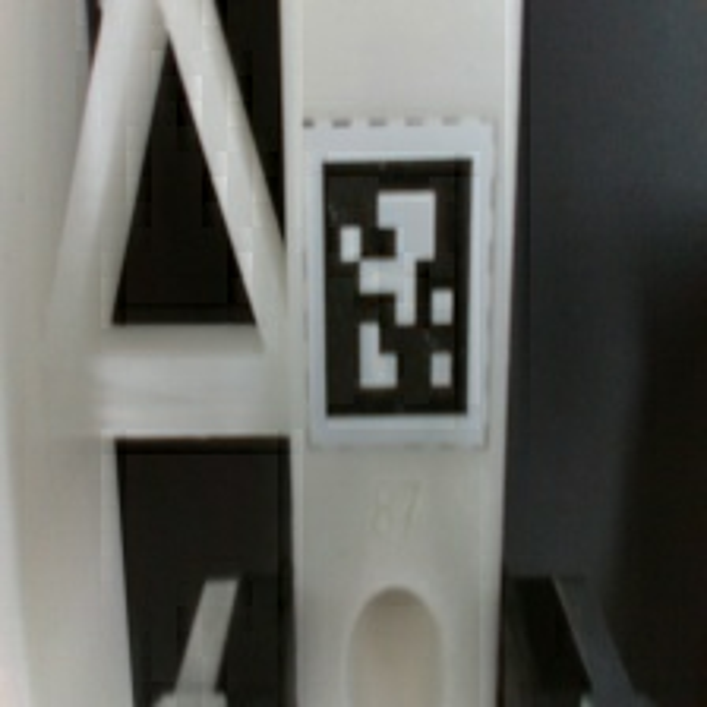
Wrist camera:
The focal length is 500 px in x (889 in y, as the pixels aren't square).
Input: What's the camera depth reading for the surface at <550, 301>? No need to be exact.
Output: 12 cm from the camera.
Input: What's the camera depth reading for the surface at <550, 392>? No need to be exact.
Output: 13 cm from the camera.
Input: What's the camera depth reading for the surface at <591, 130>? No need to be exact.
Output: 12 cm from the camera.
